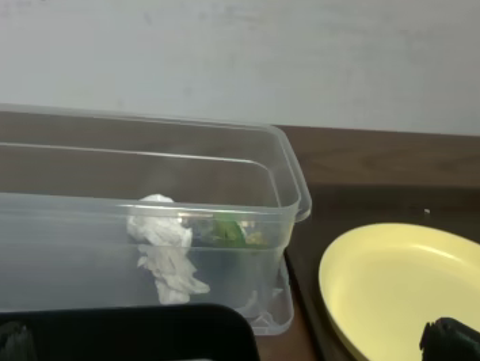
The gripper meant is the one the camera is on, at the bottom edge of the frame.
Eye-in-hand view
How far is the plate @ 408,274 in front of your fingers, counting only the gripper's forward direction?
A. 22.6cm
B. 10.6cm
A. 22.6cm
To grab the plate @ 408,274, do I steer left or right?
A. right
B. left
A. right
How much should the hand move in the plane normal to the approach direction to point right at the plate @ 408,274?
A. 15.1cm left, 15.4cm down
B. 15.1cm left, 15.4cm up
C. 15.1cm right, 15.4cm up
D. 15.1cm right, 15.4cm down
D. 15.1cm right, 15.4cm down
